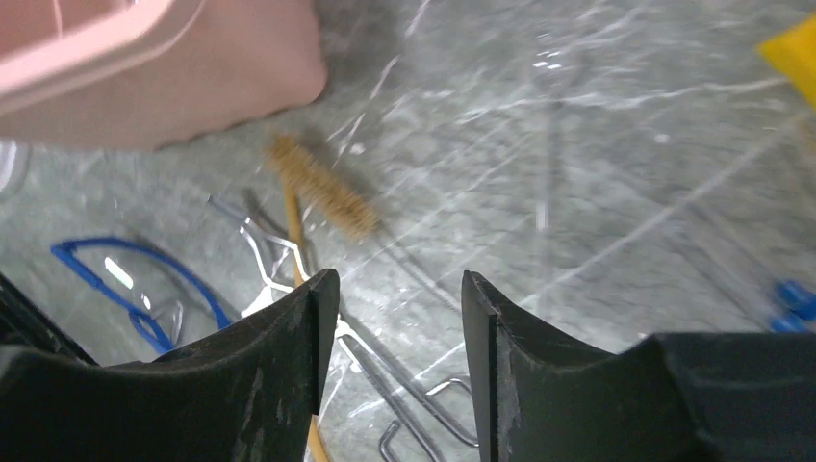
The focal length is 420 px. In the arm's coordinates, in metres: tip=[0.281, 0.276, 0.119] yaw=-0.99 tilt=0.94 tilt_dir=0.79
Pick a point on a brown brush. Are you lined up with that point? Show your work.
Brown brush: pixel (322, 187)
Spot straight below the gripper: (456, 267)
Gap right in the picture ≈ -0.078 m
Gap up in the picture ≈ 0.049 m
Picture right, in the arm's axes = (cos(yaw), sin(yaw)) = (cos(-0.99), sin(-0.99)) = (0.549, -0.836)
Picture up, in the arm's axes = (-sin(yaw), cos(yaw)) = (0.836, 0.549)
Move = gap right * picture right + gap up * picture up = -0.078 * (0.549, -0.836) + 0.049 * (0.836, 0.549) = (-0.002, 0.092) m
New position = tip + move = (0.281, 0.276) + (-0.002, 0.092) = (0.279, 0.368) m
Length of the move = sqrt((-0.002)^2 + 0.092^2) = 0.092 m
Lined up (within 0.02 m)? 0.092 >= 0.02, so no
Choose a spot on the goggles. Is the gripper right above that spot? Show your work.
Goggles: pixel (136, 285)
Spot straight below the gripper: (456, 267)
Gap right in the picture ≈ -0.251 m
Gap up in the picture ≈ -0.018 m
Picture right, in the arm's axes = (cos(yaw), sin(yaw)) = (cos(-0.99), sin(-0.99)) = (0.549, -0.836)
Picture up, in the arm's axes = (-sin(yaw), cos(yaw)) = (0.836, 0.549)
Move = gap right * picture right + gap up * picture up = -0.251 * (0.549, -0.836) + (-0.018) * (0.836, 0.549) = (-0.153, 0.200) m
New position = tip + move = (0.281, 0.276) + (-0.153, 0.200) = (0.128, 0.476) m
Length of the move = sqrt((-0.153)^2 + 0.200^2) = 0.252 m
Lined up (within 0.02 m)? 0.252 >= 0.02, so no
